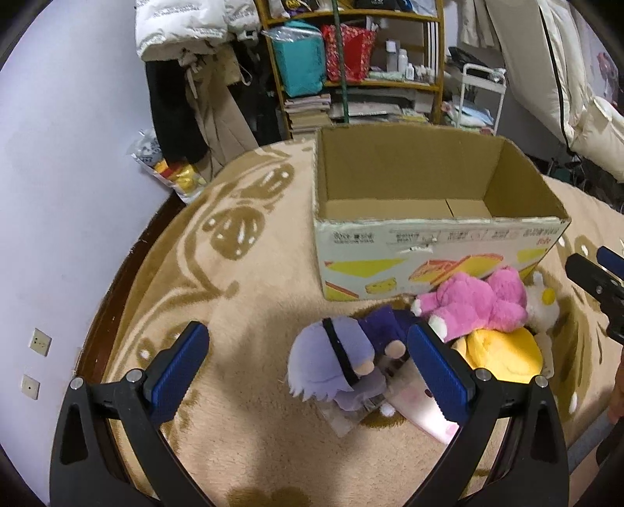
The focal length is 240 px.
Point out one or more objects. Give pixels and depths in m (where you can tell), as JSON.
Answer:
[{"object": "purple-haired doll", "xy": [343, 361], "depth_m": 0.146}, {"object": "beige patterned blanket", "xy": [242, 312], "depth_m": 0.241}, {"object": "open cardboard box", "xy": [421, 250], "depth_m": 0.157}, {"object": "white plush", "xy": [542, 308]}, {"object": "pink plush", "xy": [480, 302], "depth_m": 0.153}, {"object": "yellow plush", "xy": [503, 351], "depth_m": 0.132}]

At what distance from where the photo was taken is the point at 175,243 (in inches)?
14.04

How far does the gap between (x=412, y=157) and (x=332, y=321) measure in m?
0.206

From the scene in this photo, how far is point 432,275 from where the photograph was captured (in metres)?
0.187

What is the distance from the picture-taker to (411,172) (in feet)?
0.864

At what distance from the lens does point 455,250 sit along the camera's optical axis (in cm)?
15.6

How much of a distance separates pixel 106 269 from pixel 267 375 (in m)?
0.996

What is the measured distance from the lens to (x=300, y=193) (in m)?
0.351

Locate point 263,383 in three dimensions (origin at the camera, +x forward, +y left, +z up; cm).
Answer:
(19.5, 4.1, -11.8)

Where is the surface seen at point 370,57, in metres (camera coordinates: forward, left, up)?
(0.718, -0.254, 0.812)

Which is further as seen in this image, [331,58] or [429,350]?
[331,58]

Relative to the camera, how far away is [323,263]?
0.575 ft

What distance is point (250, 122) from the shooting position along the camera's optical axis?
0.945m

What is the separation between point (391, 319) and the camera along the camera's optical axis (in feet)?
0.539

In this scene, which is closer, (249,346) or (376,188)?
(249,346)

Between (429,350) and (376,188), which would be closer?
(429,350)

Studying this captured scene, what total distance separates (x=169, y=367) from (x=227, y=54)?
1091 mm

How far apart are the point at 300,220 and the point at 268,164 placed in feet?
0.634
